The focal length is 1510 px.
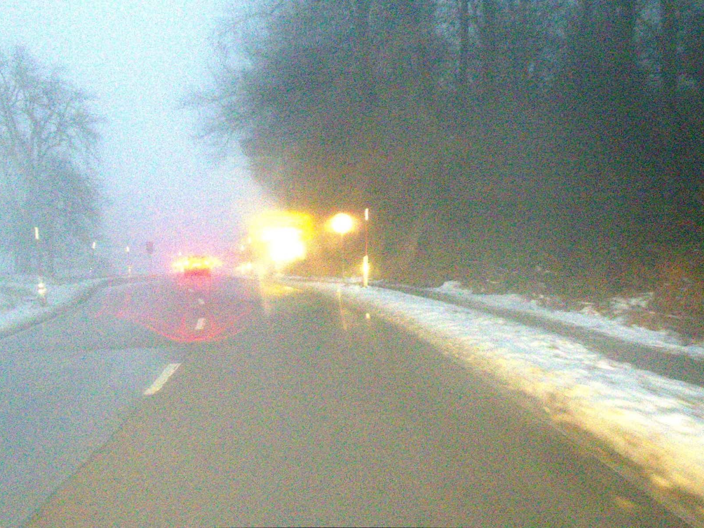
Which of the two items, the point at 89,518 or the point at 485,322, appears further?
the point at 485,322

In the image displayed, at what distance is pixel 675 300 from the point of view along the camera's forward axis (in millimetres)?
26495

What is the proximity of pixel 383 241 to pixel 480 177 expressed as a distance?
4.45 metres

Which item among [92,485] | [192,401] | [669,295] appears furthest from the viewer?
[669,295]

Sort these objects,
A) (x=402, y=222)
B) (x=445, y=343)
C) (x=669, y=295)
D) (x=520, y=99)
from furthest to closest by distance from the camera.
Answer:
(x=402, y=222), (x=520, y=99), (x=669, y=295), (x=445, y=343)

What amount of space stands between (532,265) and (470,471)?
34599 millimetres

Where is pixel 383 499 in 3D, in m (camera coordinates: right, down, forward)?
(0.19, 1.43, 9.20)

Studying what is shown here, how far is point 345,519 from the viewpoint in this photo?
27.6ft

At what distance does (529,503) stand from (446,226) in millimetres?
42887

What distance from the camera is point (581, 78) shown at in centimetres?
4164

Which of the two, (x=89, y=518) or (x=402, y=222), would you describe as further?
(x=402, y=222)

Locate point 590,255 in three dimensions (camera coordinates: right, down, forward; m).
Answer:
(6.46, -0.22, 40.89)

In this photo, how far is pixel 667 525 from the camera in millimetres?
8116

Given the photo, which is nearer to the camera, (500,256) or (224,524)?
(224,524)

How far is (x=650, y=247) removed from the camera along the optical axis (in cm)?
4371

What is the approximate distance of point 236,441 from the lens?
1195cm

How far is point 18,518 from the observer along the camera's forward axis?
28.0ft

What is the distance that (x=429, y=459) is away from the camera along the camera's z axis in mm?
10720

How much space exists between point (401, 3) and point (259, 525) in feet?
134

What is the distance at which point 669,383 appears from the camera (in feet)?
51.0

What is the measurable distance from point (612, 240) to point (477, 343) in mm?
17447

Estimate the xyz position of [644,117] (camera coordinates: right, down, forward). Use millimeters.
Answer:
(8080, -4032, 41748)

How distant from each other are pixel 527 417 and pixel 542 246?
31.4 metres
